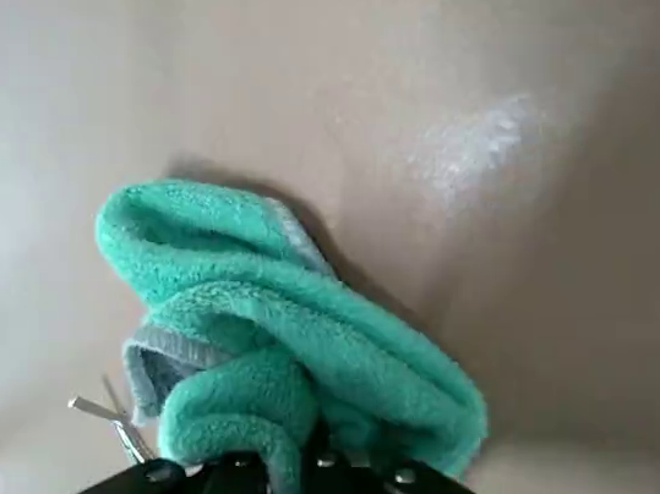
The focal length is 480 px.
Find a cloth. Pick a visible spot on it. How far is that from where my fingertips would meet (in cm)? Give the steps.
Where the fingertips would meet: at (299, 422), depth ≈ 15.6 cm
Cloth: at (255, 346), depth ≈ 13.1 cm
Ahead = object depth − fingertip depth = 13.1 − 15.6 = -2.5 cm
Right of the fingertips ≈ -1.1 cm
Down from the fingertips ≈ -2.9 cm
Straight-line distance = √(ahead² + right² + down²) = √((-2.5)² + (-1.1)² + (-2.9)²) = 4.0 cm
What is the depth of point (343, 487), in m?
0.097
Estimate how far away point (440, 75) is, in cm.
10.2
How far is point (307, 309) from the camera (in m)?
0.126
